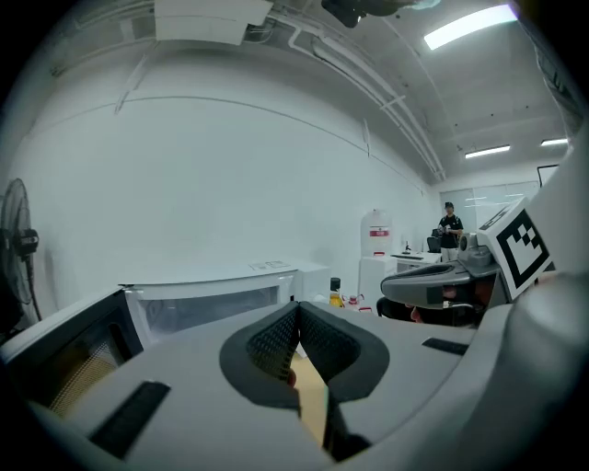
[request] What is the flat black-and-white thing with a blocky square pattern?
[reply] A fiducial marker tag
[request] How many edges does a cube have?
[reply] A cube has twelve edges.
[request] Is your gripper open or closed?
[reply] Closed, or nearly so
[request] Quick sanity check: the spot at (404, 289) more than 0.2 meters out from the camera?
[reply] nope
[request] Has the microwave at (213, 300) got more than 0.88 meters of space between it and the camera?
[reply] nope
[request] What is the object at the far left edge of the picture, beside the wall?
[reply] An electric fan
